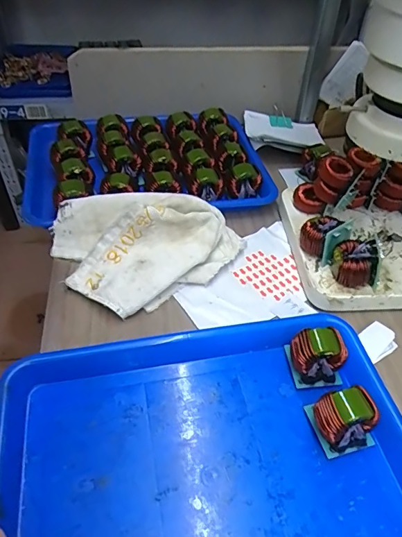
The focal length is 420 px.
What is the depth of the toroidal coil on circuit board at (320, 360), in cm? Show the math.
Opposite edges: (286, 352), (347, 352)
Real span ≈ 5.7 cm
Apparent span = 347 - 286 = 61 px
Distance = focal length · real span / apparent span = 420 · 5.7 / 61 = 39.2 cm
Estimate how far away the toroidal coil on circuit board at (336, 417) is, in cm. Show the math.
Opposite edges: (331, 391), (359, 449)
Real span ≈ 5.4 cm
Apparent span = √((359 - 331)² + (449 - 391)²) = 64 px
Distance = focal length · real span / apparent span = 420 · 5.4 / 64 = 35.4 cm
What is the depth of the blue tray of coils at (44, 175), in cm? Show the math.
Opposite edges: (20, 208), (275, 184)
Real span ≈ 37.1 cm
Apparent span = √((275 - 20)² + (208 - 184)²) = 256 px
Distance = focal length · real span / apparent span = 420 · 37.1 / 256 = 60.9 cm
